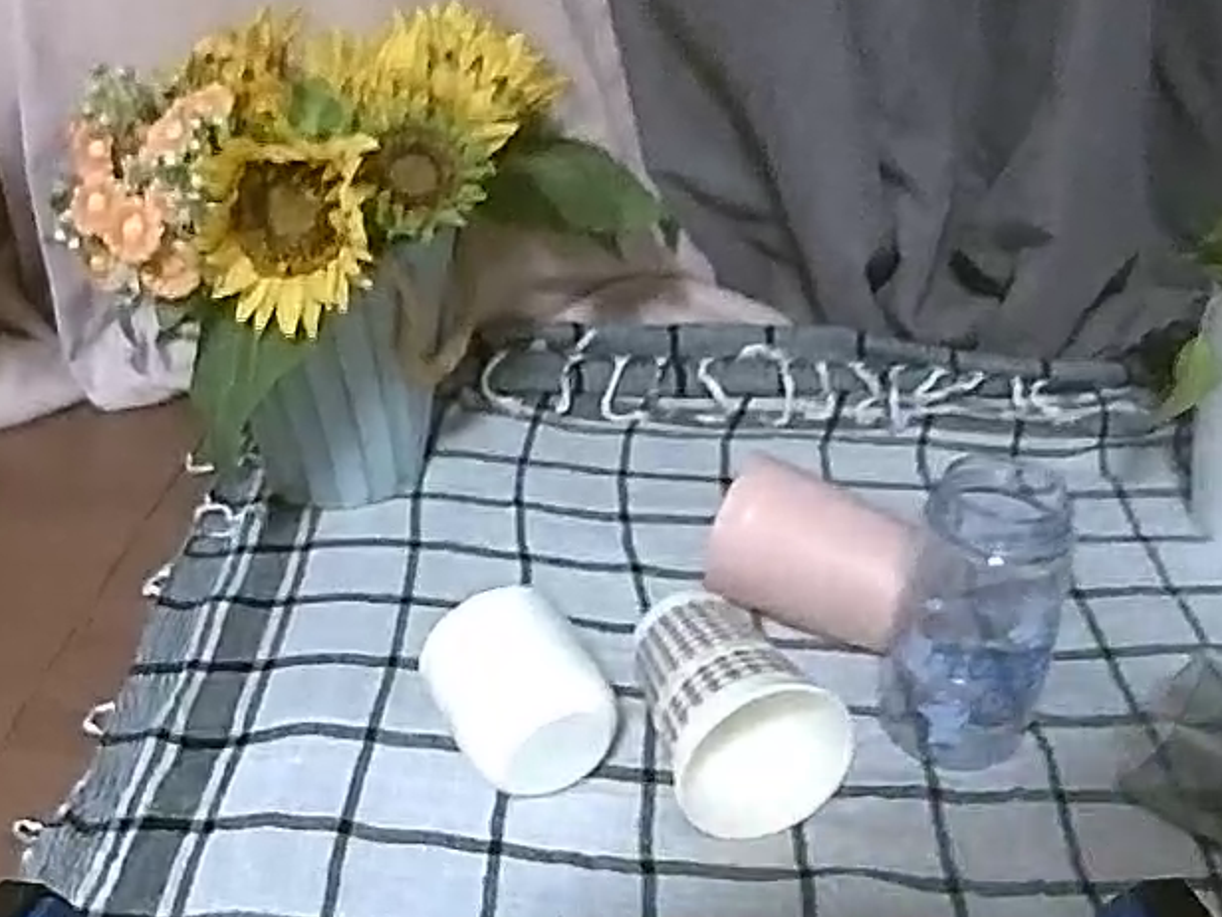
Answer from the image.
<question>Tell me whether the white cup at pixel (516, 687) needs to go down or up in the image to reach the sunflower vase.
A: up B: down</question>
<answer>A</answer>
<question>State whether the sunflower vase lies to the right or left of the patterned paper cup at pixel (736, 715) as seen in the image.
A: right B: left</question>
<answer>B</answer>
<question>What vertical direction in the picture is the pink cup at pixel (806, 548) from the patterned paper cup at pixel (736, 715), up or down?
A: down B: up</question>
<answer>B</answer>
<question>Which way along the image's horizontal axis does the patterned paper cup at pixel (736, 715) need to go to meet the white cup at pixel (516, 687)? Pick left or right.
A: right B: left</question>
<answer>B</answer>
